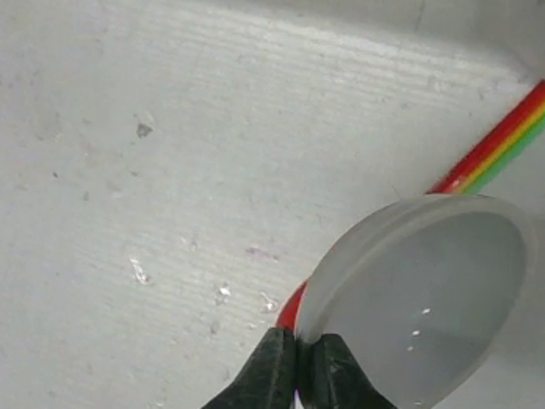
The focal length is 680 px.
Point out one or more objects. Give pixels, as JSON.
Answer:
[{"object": "clear dish", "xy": [433, 300]}]

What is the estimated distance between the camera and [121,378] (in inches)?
9.56

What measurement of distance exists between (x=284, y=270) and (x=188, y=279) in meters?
0.03

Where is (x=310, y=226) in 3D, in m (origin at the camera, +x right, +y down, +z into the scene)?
(0.013, 0.007, 0.219)

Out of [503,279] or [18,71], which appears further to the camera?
[18,71]

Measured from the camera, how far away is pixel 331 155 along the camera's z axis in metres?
0.21

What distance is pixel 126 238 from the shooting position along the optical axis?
23.5 cm

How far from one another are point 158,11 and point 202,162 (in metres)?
0.05

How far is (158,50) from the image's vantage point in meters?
0.23

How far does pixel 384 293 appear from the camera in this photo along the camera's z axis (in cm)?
17.1

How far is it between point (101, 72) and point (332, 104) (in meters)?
0.08

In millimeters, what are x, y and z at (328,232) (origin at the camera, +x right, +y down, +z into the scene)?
(18, 9, 218)

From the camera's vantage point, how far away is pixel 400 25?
20.5 cm

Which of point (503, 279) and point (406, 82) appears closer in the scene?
point (503, 279)

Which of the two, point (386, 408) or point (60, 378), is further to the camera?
point (60, 378)

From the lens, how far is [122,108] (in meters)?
0.23

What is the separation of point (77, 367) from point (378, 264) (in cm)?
13.3

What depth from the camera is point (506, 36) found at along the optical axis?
198 mm
